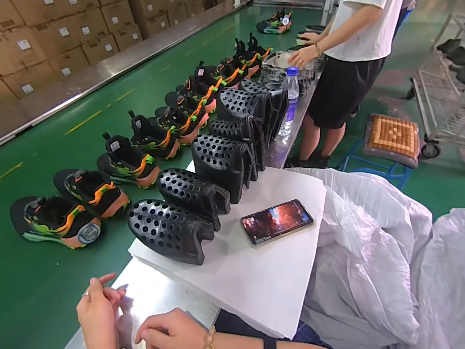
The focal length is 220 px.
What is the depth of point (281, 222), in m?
0.49
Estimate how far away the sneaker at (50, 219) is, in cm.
54.3
